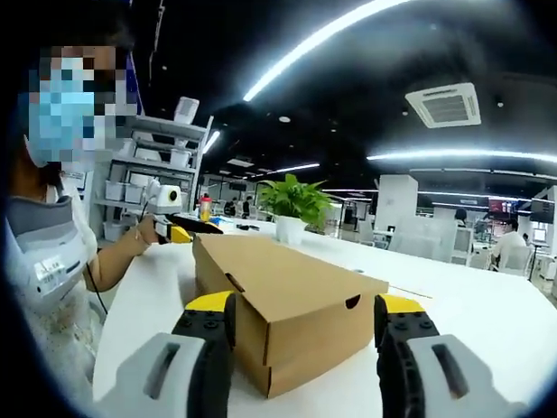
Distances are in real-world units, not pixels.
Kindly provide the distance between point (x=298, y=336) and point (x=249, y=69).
roughly 292 centimetres
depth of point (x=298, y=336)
roughly 11 centimetres
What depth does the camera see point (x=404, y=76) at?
roughly 149 centimetres
